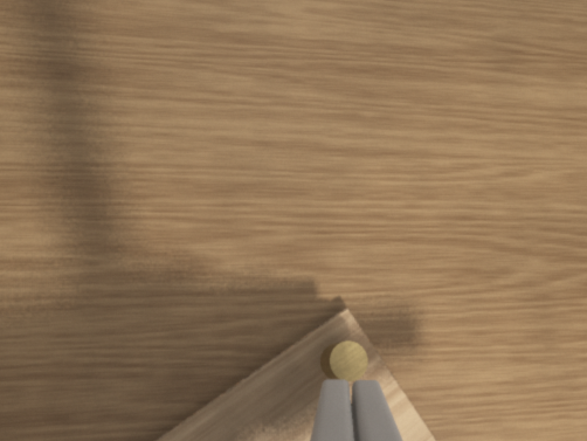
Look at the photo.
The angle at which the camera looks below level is 72°.
